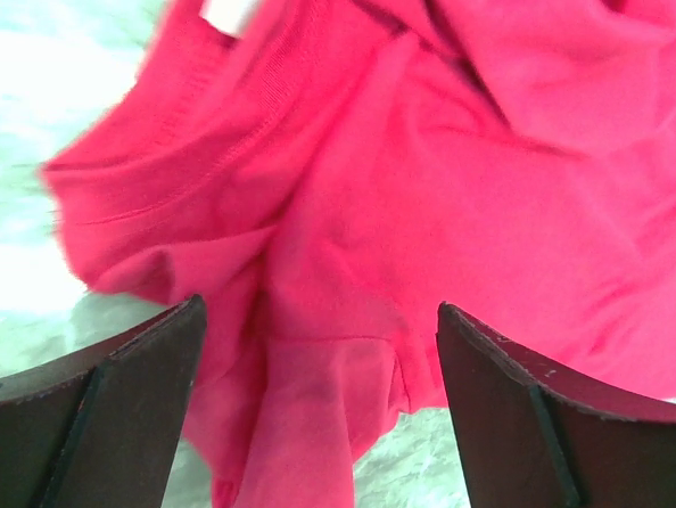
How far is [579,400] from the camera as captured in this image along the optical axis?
0.070 meters

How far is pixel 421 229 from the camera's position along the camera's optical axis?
0.212 metres

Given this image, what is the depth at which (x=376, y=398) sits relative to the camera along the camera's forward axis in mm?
202

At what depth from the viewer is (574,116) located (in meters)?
0.208

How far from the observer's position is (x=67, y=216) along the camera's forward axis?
0.504 ft

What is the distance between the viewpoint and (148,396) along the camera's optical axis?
4.16 inches

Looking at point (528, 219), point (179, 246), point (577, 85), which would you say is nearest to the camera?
point (179, 246)

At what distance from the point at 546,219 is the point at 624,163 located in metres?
0.064

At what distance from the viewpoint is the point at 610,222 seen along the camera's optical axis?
0.262 m

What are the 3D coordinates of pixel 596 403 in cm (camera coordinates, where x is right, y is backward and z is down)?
(4.0, -6.7, 2.3)

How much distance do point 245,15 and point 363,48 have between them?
0.053 meters

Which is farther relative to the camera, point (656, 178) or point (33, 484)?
point (656, 178)

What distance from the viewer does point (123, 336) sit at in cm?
10.9

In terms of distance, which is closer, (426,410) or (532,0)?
(532,0)

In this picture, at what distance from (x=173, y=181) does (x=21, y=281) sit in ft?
0.213

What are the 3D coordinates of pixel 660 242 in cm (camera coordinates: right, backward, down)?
(20.8, -28.4, -0.8)

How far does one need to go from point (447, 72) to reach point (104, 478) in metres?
0.186

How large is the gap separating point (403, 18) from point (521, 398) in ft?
0.506

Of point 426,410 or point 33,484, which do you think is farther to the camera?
point 426,410

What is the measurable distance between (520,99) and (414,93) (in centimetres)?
4.6

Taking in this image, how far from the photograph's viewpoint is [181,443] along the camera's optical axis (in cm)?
19.4

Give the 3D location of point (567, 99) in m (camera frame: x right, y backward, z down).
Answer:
(0.105, -0.203, -0.071)

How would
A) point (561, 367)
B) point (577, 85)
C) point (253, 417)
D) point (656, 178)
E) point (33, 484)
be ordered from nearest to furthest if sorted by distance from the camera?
1. point (33, 484)
2. point (561, 367)
3. point (253, 417)
4. point (577, 85)
5. point (656, 178)
